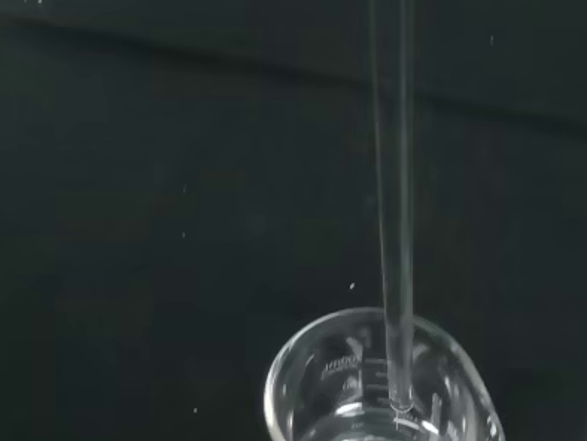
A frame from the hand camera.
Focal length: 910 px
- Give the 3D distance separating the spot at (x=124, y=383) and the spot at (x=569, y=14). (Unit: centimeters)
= 34.8
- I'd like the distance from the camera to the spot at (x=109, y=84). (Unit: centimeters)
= 53.9
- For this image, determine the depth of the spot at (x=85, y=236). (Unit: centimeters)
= 45.9
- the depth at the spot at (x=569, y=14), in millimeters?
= 557
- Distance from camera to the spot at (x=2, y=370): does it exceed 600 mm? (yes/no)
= No
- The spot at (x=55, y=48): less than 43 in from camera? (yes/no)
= Yes
